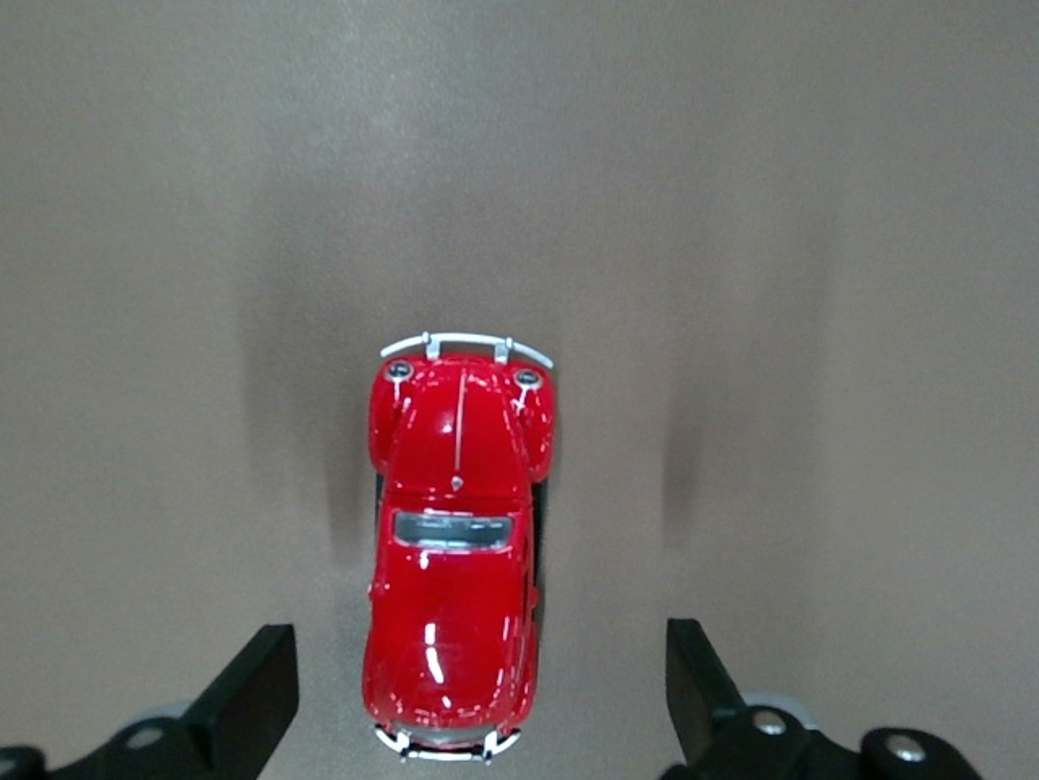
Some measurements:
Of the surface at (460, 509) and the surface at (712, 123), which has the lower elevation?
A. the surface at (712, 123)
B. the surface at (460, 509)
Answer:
A
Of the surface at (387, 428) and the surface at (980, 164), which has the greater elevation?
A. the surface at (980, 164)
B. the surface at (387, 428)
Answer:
B
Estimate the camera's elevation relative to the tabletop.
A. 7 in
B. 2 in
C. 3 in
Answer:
A
